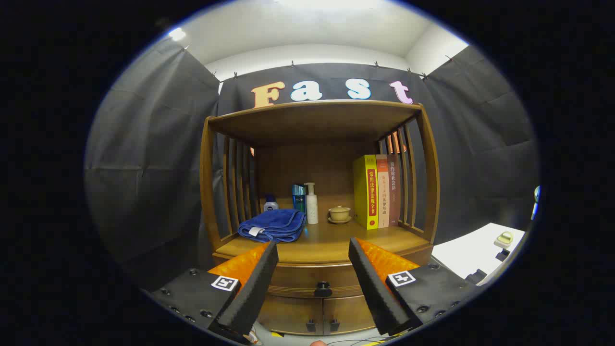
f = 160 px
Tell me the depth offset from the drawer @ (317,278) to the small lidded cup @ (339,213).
Approximately 27.1 centimeters
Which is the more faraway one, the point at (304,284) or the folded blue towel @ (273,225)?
The folded blue towel @ (273,225)
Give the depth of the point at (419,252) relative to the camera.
Approximately 26.9 centimeters
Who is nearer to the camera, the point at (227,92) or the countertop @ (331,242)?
The countertop @ (331,242)
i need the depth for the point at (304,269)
Approximately 28.2 centimeters
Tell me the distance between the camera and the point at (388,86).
Approximately 91.2 centimeters
